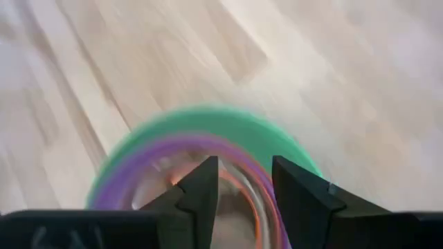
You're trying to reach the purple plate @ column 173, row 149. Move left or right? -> Left.
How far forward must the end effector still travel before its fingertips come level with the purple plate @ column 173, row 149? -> 4.5 inches.
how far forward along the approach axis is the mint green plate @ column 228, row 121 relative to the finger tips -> 4.5 inches.
